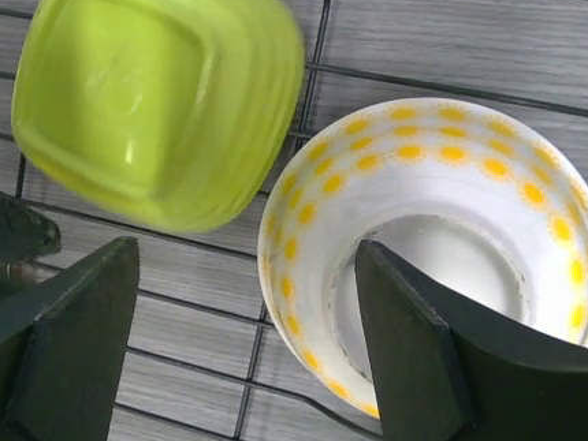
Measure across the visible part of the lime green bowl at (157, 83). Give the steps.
Physical size ≈ 9.0 cm
Edges: (26, 36), (287, 132)
Apparent size = √((287 - 26)² + (132 - 36)²) = 278 px
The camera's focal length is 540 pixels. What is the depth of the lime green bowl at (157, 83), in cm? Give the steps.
Distance = focal length × physical size / apparent size = 540 × 9.0 / 278 = 17.5 cm
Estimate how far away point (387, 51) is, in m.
0.216
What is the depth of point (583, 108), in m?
0.204
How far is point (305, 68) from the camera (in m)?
0.223
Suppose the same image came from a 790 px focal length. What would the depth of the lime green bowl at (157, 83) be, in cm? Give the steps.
Distance = focal length × physical size / apparent size = 790 × 9.0 / 278 = 25.6 cm
